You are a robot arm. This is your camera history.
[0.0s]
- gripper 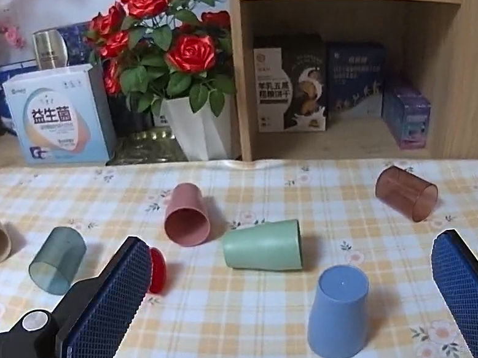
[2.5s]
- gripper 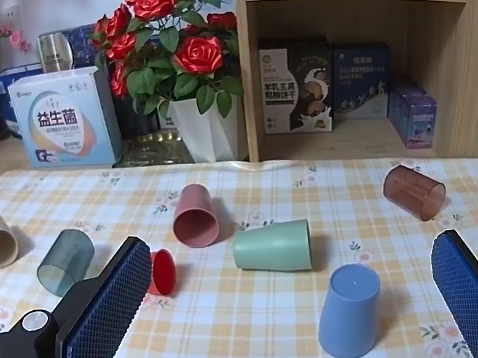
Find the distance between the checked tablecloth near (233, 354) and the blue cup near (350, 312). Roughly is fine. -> It comes to 154 mm.
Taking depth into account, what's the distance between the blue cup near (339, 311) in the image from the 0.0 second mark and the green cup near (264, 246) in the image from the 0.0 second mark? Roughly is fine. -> Close to 165 mm.
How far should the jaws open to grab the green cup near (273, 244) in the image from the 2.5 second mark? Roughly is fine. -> I'd estimate 66 mm.
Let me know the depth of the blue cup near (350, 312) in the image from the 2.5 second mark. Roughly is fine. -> Estimated at 349 mm.
